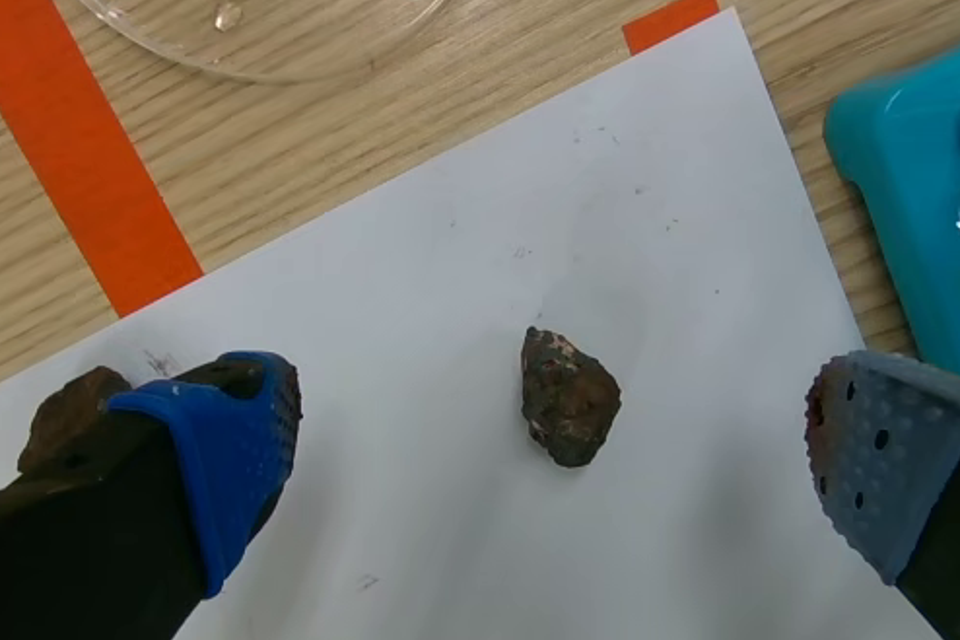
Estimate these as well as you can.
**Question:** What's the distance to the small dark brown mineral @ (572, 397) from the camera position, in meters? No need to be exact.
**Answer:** 0.14

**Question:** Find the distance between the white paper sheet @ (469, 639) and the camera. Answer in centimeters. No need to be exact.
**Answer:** 17

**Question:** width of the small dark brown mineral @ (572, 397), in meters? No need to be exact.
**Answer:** 0.02

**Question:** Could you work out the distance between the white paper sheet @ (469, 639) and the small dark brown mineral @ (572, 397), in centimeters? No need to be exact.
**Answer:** 7

